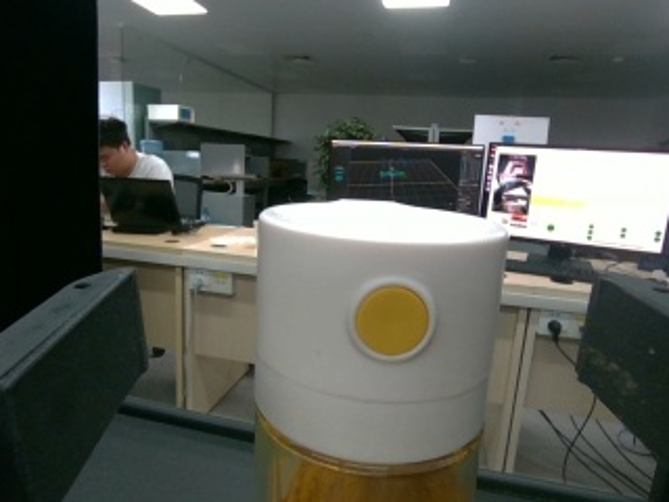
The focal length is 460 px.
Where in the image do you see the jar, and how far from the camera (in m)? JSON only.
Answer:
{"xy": [379, 346], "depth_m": 0.090}

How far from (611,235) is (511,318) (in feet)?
1.725

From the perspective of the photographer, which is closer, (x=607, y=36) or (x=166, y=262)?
(x=166, y=262)

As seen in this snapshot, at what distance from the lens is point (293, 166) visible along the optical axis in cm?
571.8

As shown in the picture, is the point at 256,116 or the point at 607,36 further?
the point at 256,116

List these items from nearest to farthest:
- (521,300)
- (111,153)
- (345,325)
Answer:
(345,325), (521,300), (111,153)

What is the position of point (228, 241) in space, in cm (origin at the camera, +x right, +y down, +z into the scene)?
(-41.4, -3.7, 177.0)

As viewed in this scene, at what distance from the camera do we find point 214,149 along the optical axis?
4.474 meters

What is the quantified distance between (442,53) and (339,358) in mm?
4701

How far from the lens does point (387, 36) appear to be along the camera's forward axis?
4048mm

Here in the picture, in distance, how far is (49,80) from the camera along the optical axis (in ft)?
3.644

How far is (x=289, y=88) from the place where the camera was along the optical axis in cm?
570.1

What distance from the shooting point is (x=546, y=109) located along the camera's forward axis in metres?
5.064

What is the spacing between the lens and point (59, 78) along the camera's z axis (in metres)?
1.105

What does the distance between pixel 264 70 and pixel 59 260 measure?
450.5 cm

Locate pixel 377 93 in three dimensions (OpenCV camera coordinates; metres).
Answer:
(0.508, -1.882, 5.457)

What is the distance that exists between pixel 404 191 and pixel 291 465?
1.765 metres

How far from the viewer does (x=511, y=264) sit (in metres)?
1.564
